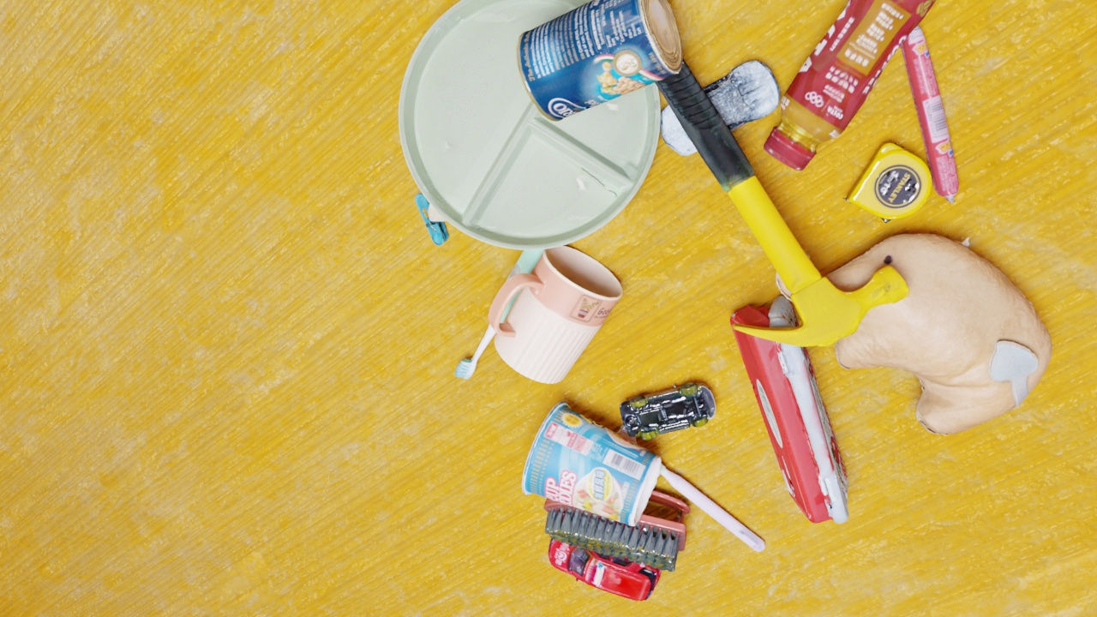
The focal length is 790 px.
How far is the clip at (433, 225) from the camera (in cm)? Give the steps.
Edges: (418, 193), (442, 245)
Physical span ≈ 5.5 cm
Span in the image = √((442 − 418)² + (245 − 193)²) = 57 px
Depth = focal length × physical span / span in the image = 790 × 5.5 / 57 = 76.2 cm
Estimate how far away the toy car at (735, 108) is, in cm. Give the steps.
Edges: (662, 137), (775, 78)
Physical span ≈ 10.9 cm
Span in the image = √((775 − 662)² + (137 − 78)²) = 127 px
Depth = focal length × physical span / span in the image = 790 × 10.9 / 127 = 67.8 cm
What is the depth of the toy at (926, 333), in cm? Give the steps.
Edges: (841, 265), (1024, 400)
Physical span ≈ 18.9 cm
Span in the image = √((1024 − 841)² + (400 − 265)²) = 227 px
Depth = focal length × physical span / span in the image = 790 × 18.9 / 227 = 65.8 cm
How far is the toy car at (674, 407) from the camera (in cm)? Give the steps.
Edges: (622, 423), (714, 399)
Physical span ≈ 9.2 cm
Span in the image = √((714 − 622)² + (423 − 399)²) = 95 px
Depth = focal length × physical span / span in the image = 790 × 9.2 / 95 = 76.5 cm
